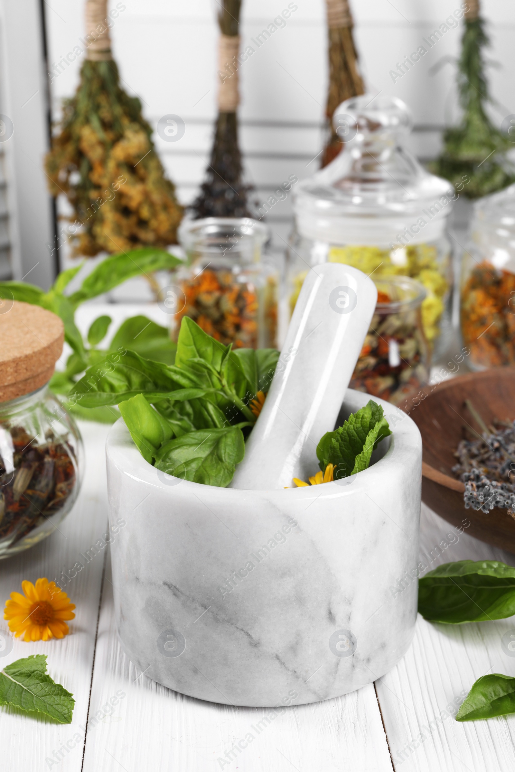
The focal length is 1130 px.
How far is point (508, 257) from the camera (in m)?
0.70
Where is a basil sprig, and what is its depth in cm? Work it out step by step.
Position in the image: (183, 401)
Edge pixels: (73, 389), (252, 412)
Span in the image = sqrt((252 - 73)^2 + (412 - 389)^2) = 180 px
Actual span: about 7.6 cm
Depth = focal length * actual span / span in the image = 1130 * 7.6 / 180 = 47.7 cm
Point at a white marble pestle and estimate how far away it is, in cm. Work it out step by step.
Position in the image: (309, 377)
Edge pixels: (264, 489), (352, 269)
Span in the image = sqrt((352 - 264)^2 + (489 - 269)^2) = 237 px
Actual span: about 10.2 cm
Depth = focal length * actual span / span in the image = 1130 * 10.2 / 237 = 48.6 cm
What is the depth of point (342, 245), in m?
0.71
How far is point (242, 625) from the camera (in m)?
0.43
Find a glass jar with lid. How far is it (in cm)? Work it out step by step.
Position in the image: (378, 212)
Edge pixels: (341, 106), (435, 356)
Span in the image = sqrt((435 - 341)^2 + (356 - 106)^2) = 267 px
Actual span: about 17.2 cm
Depth = focal length * actual span / span in the image = 1130 * 17.2 / 267 = 72.8 cm
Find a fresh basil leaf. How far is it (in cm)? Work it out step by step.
Position in the image: (123, 380)
Edge pixels: (76, 386), (183, 373)
Span in the image = sqrt((183 - 76)^2 + (386 - 373)^2) = 108 px
Actual span: about 4.4 cm
Depth = focal length * actual span / span in the image = 1130 * 4.4 / 108 = 46.0 cm
